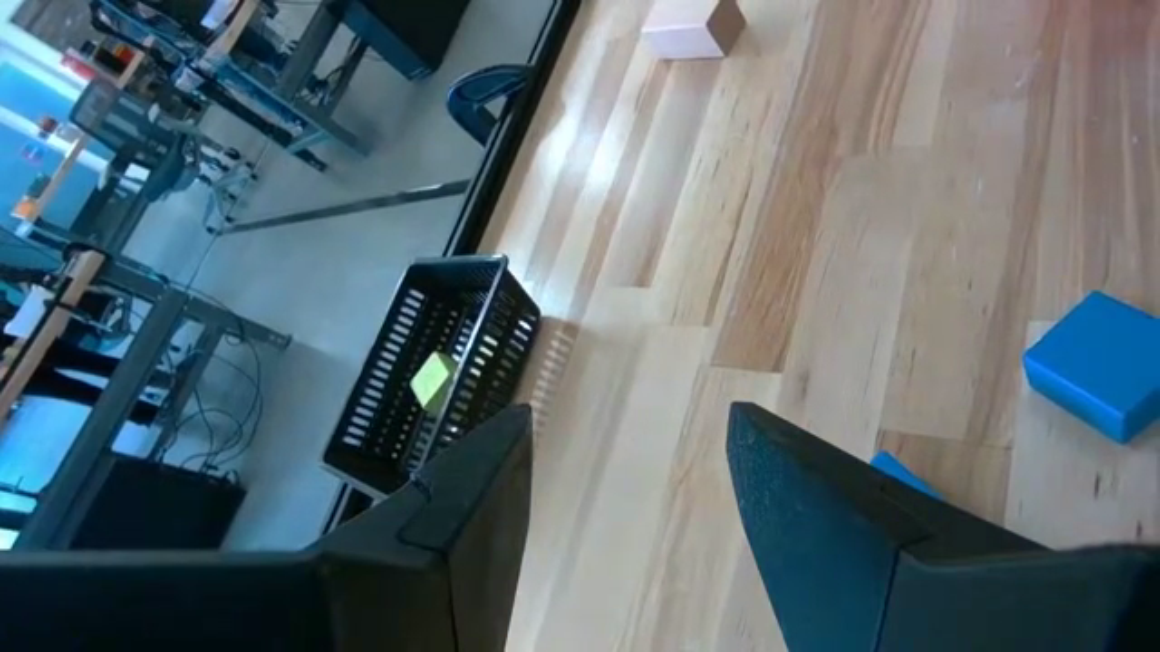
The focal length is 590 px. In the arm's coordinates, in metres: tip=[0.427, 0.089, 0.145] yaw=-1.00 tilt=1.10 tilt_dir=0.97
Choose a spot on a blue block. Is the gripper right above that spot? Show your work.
Blue block: pixel (1093, 361)
Going straight down, the gripper lands at: (878, 581)
Error right in the image ≈ 0.084 m
Error up in the image ≈ 0.045 m
Image right, in the arm's axes = (cos(yaw), sin(yaw)) = (cos(-1.00), sin(-1.00)) = (0.540, -0.841)
Image up, in the arm's axes = (-sin(yaw), cos(yaw)) = (0.841, 0.540)
Move = error right · image right + error up · image up = 0.084 · (0.540, -0.841) + 0.045 · (0.841, 0.540) = (0.083, -0.046) m
Target = tip + move = (0.427, 0.089) + (0.083, -0.046) = (0.510, 0.043) m
Length of the move = √(0.083² + (-0.046)²) = 0.095 m
Lined up (within 0.02 m)? 0.095 ≥ 0.02, so no
